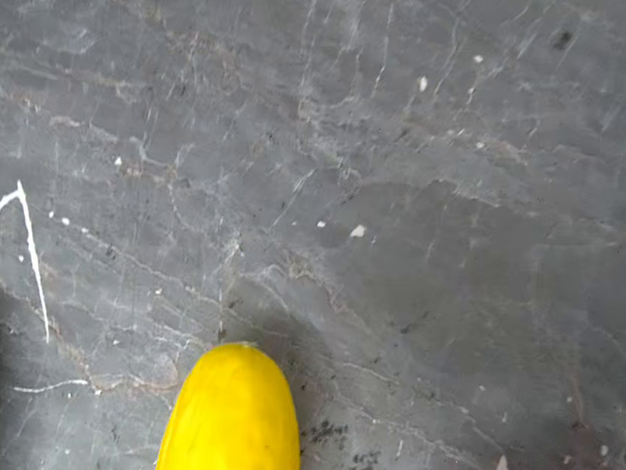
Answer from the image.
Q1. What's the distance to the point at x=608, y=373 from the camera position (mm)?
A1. 216 mm

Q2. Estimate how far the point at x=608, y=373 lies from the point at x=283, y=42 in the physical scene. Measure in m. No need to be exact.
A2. 0.20 m

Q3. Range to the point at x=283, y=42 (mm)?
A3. 247 mm

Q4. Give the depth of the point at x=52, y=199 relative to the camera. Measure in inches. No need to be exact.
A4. 9 in

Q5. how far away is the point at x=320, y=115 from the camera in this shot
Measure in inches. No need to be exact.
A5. 9 in

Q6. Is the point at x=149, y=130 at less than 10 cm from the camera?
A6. nope

